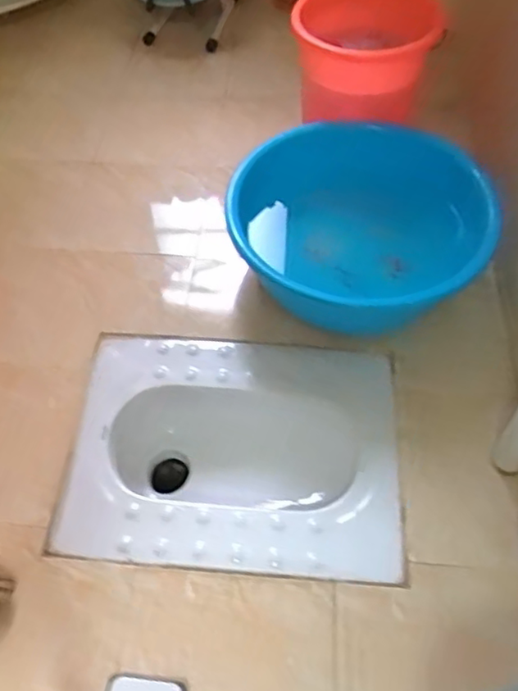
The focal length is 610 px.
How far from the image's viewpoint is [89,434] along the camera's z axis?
1.06 m

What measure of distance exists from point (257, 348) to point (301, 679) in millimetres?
555

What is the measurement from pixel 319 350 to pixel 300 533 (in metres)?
0.35

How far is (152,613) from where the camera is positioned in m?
0.89

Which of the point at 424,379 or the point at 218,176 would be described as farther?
the point at 218,176

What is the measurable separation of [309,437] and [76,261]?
1.989ft

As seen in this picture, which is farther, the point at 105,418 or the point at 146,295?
the point at 146,295

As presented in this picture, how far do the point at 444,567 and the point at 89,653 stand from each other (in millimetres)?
523

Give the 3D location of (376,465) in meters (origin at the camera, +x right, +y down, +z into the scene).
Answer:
(0.196, 0.201, 1.047)

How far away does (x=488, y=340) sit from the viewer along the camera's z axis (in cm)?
115.2

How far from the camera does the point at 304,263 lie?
1272mm

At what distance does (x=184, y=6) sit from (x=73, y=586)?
1523mm

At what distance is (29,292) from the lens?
49.48 inches

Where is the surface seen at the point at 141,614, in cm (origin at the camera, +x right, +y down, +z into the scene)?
(-17.1, 38.8, 89.3)

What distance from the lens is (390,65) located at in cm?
123.3

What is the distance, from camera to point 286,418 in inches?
43.61

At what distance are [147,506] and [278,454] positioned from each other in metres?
0.26

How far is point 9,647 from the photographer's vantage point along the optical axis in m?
0.85

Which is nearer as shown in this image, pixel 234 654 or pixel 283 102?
pixel 234 654

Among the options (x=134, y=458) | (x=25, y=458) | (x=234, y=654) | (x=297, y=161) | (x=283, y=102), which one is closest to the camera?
(x=234, y=654)

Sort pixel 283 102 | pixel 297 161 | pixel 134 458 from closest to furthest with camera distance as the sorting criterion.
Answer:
pixel 134 458 < pixel 297 161 < pixel 283 102

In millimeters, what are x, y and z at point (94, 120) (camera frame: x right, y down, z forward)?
(-474, -648, 1728)

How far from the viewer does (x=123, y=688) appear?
827 mm
